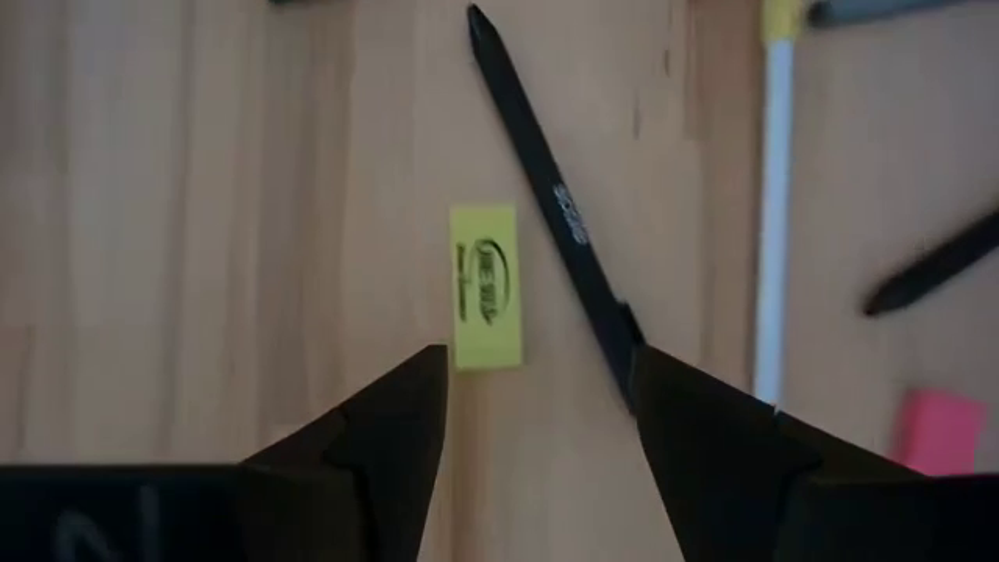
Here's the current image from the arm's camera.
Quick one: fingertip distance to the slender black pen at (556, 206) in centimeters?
6
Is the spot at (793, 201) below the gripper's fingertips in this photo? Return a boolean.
false
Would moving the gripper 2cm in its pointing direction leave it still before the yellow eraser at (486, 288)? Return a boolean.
true
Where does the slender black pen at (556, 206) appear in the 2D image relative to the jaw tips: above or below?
above
